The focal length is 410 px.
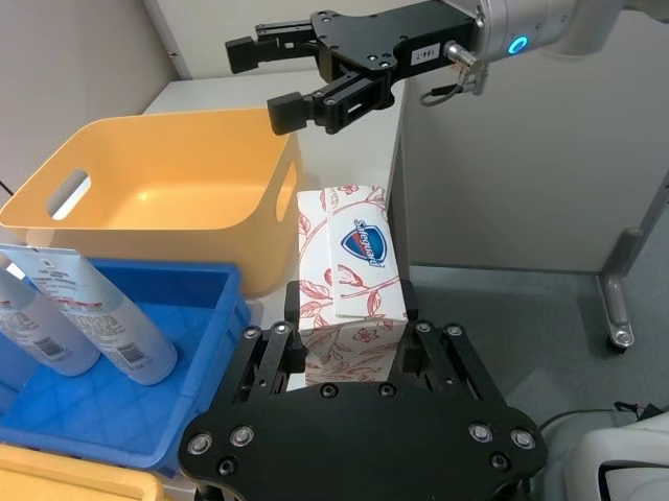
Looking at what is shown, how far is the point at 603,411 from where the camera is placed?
0.911m

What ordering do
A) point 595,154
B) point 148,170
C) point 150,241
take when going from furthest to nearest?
point 595,154 > point 148,170 > point 150,241

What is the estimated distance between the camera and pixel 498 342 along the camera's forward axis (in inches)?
44.95

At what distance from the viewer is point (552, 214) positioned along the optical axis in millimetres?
985

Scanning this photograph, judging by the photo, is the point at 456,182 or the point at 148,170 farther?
the point at 456,182

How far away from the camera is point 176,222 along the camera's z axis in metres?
0.501

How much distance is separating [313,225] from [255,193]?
357mm

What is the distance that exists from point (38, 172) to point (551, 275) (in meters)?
1.320

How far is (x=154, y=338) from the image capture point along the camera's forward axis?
377 millimetres

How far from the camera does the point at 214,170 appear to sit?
501mm

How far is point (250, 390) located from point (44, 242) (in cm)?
39.1

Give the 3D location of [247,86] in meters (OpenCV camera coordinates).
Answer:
(-0.171, -0.326, 0.808)

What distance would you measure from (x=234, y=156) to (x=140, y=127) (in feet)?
0.356

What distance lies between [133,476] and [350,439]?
0.266m

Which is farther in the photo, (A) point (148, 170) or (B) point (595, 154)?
(B) point (595, 154)

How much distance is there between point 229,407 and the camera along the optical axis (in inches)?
4.31

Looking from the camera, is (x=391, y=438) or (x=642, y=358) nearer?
(x=391, y=438)

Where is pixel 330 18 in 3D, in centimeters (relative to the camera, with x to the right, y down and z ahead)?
(-0.2, -15.1, 26.5)

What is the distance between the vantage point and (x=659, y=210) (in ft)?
3.044

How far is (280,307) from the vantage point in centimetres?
44.7

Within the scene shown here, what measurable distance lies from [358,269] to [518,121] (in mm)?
802

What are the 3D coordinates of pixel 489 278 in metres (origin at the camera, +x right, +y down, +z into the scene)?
(0.493, 0.086, 1.299)

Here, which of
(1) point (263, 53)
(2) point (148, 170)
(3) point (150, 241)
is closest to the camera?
(1) point (263, 53)
